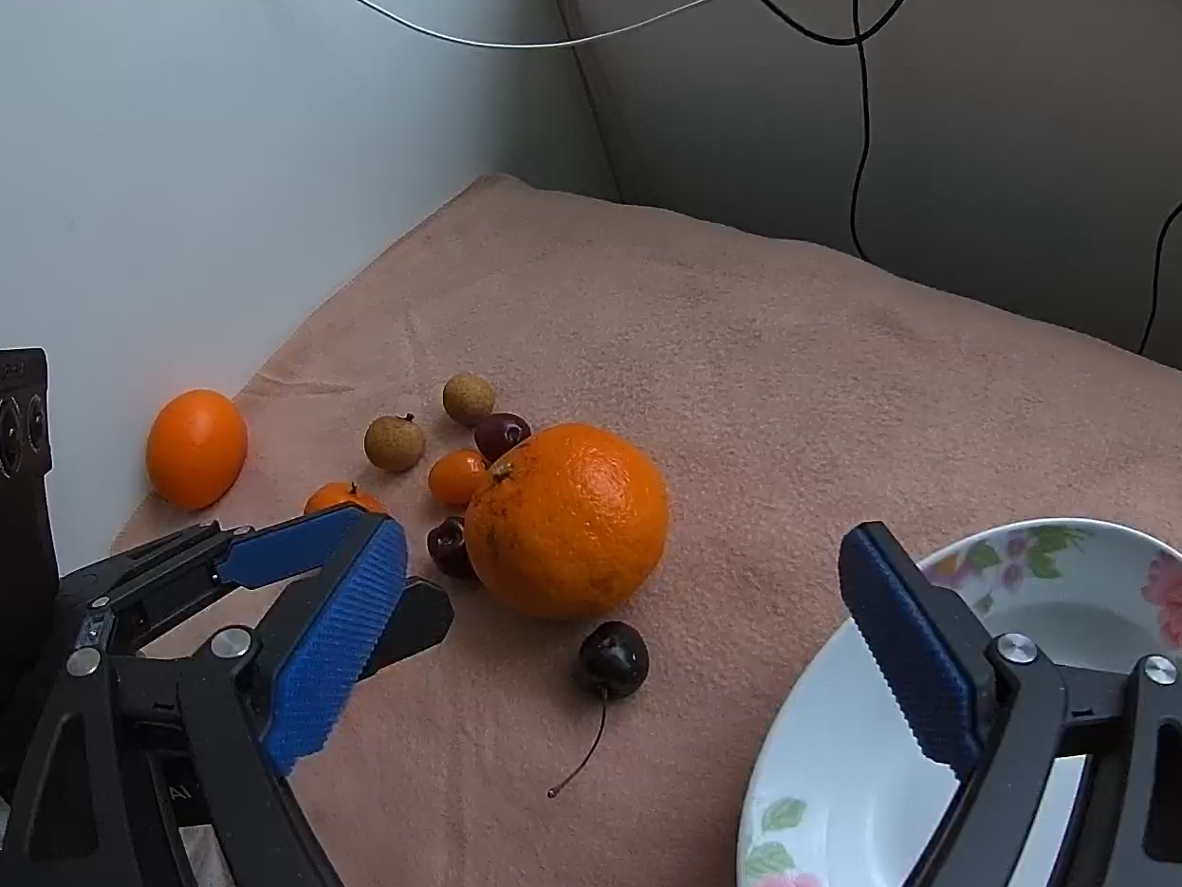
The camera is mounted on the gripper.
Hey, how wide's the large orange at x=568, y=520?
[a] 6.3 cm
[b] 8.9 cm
[a]
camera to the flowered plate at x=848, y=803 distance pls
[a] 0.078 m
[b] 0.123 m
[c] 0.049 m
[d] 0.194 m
[b]
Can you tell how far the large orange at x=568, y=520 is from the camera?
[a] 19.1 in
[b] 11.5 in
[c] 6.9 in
[c]
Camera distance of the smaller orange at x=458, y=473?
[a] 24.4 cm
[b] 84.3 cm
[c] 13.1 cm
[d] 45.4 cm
[a]
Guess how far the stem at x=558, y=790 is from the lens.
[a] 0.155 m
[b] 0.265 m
[a]
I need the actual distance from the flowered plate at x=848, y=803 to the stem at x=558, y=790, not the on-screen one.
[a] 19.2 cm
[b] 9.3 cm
[b]
